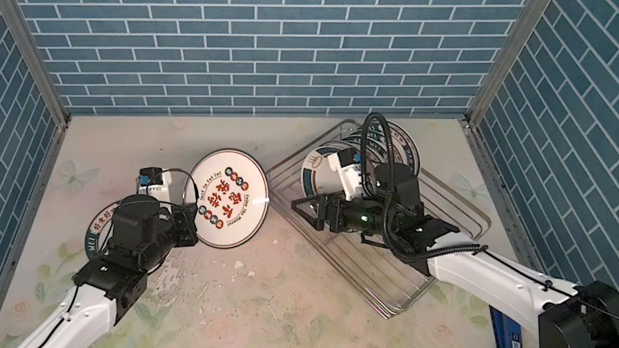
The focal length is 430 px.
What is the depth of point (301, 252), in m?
0.97
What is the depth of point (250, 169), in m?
0.89
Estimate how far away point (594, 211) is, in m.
0.84
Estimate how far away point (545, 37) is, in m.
0.99
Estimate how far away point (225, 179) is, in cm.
87.6
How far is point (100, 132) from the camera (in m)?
1.21
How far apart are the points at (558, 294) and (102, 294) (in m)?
0.54
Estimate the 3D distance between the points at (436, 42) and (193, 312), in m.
0.86
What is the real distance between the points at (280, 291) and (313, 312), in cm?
8.0
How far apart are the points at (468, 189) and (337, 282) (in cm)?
43.9
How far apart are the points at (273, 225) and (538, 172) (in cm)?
62.9
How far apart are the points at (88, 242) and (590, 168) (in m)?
1.04
